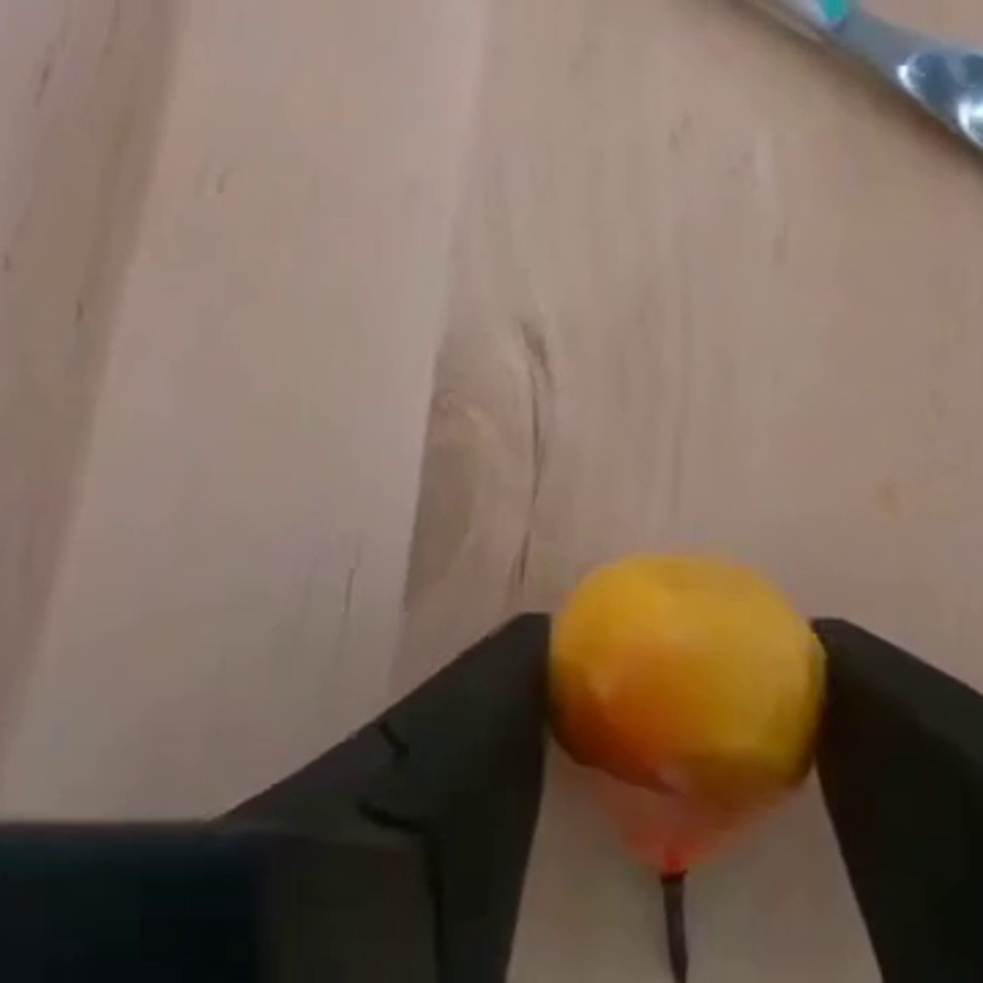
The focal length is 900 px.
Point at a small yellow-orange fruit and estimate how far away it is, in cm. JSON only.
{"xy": [684, 678], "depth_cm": 8.9}
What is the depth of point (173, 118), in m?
0.120
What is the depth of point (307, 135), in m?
0.122
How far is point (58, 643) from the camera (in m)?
0.108
